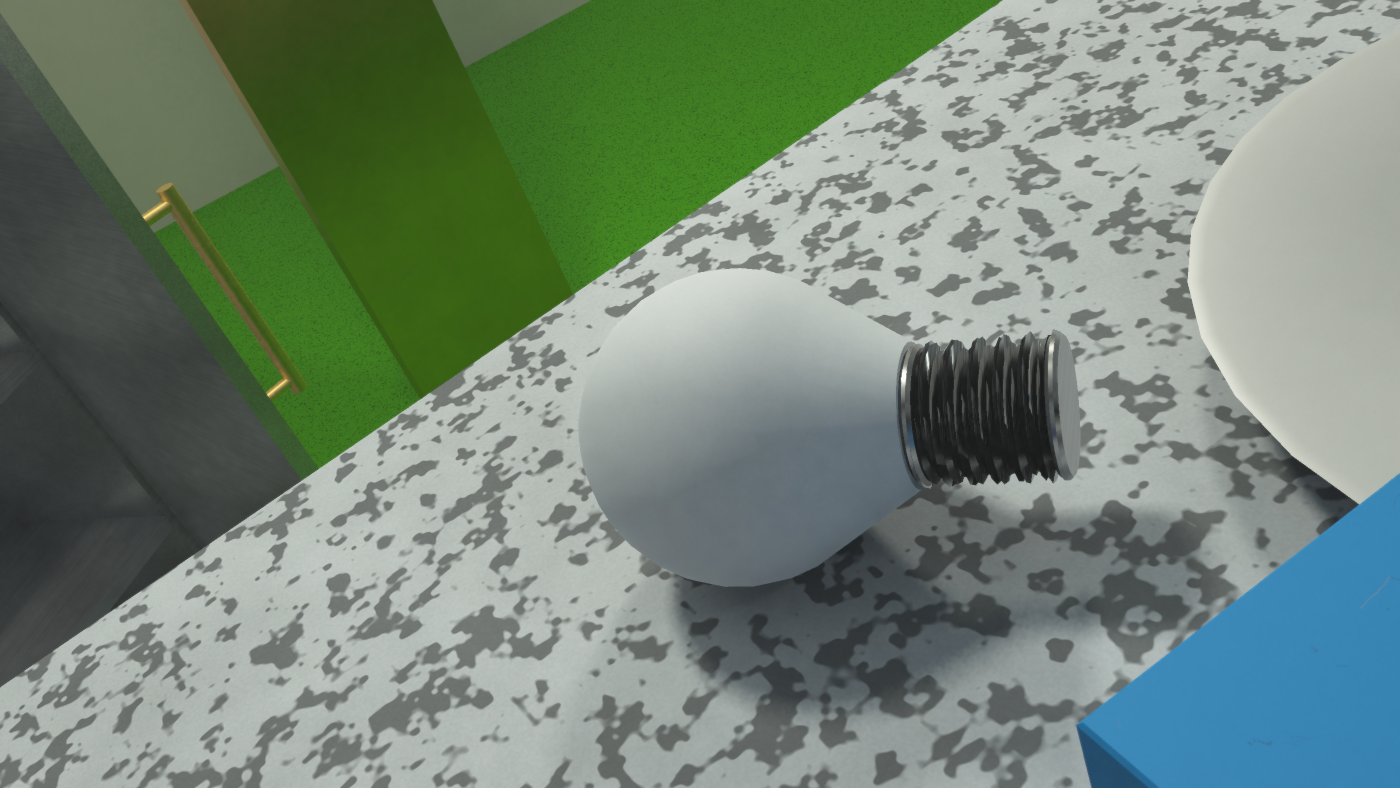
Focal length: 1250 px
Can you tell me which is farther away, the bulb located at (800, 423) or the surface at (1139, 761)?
The bulb located at (800, 423).
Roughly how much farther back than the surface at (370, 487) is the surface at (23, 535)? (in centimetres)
99.2 centimeters.
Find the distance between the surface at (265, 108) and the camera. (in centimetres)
122.3 centimeters.
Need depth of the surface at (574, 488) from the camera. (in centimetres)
28.4 centimeters.
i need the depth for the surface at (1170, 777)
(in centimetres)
11.9 centimeters.
